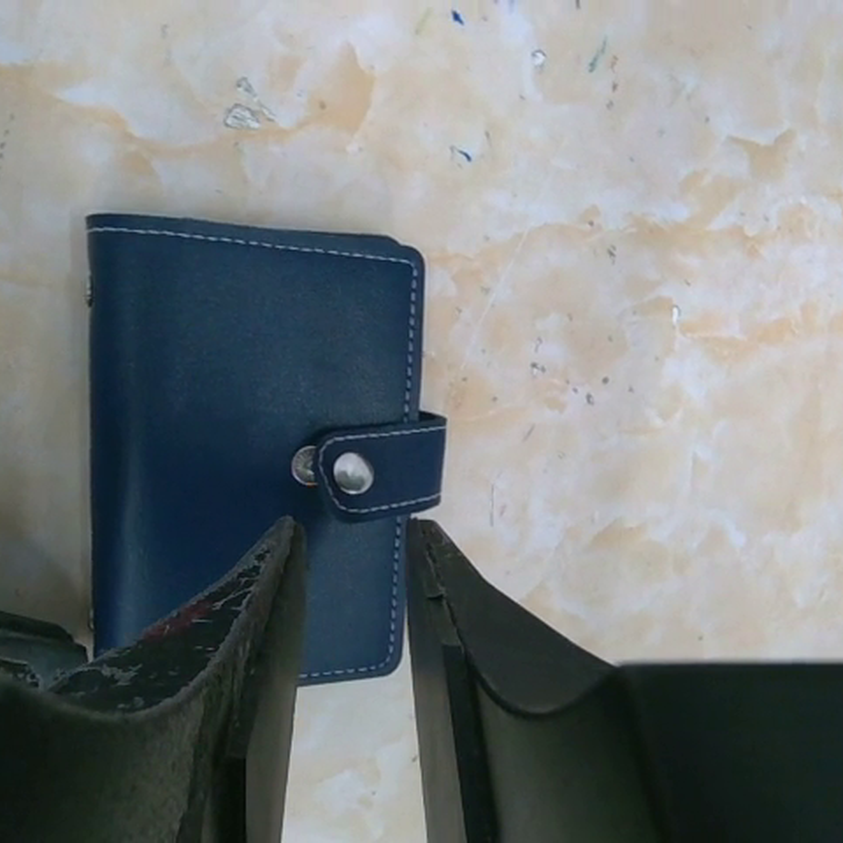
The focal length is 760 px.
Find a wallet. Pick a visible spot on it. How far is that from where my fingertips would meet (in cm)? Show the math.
Where the fingertips would meet: pixel (358, 531), depth ≈ 14.9 cm
Wallet: pixel (260, 425), depth ≈ 17.2 cm
Forward = object depth − fingertip depth = 17.2 − 14.9 = 2.3 cm
Right of the fingertips ≈ -2.3 cm
Down from the fingertips ≈ -2.1 cm
Distance = √(forward² + right² + down²) = √(2.3² + (-2.3)² + (-2.1)²) = 3.9 cm
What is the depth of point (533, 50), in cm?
20.3
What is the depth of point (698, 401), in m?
0.239
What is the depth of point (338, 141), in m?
0.186
